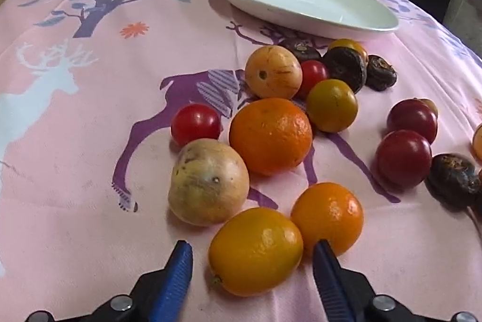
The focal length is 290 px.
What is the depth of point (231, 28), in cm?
28.1
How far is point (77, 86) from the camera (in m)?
0.198
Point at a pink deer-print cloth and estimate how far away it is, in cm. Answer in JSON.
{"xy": [23, 187], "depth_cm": 13.4}
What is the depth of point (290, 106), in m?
0.158
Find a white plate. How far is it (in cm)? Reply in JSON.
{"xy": [306, 2], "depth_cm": 37.4}
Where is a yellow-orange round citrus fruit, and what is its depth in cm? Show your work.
Position in the image: (272, 136)
Opposite edges: (249, 103), (295, 167)
Apparent span = √((295 - 249)² + (167 - 103)²) = 79 px
Actual span ≈ 4.3 cm
Distance from the camera = focal length × actual span / apparent span = 290 × 4.3 / 79 = 15.8 cm
